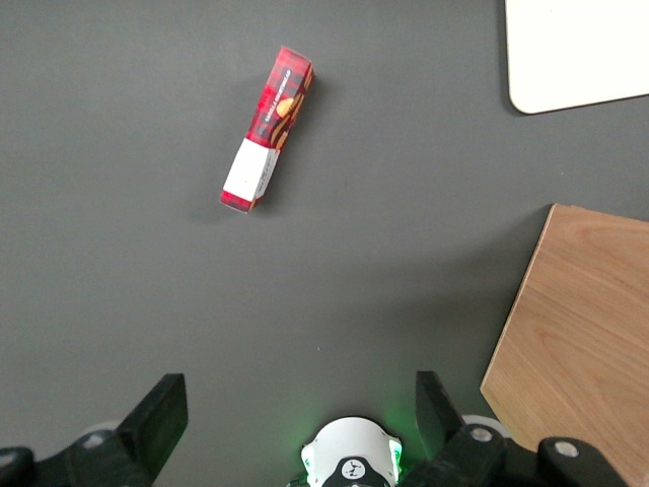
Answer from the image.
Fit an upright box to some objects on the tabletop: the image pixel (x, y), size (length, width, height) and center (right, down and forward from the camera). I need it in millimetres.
red snack box: [282, 96]; [212, 51, 99]; [-76, -152, 551] mm

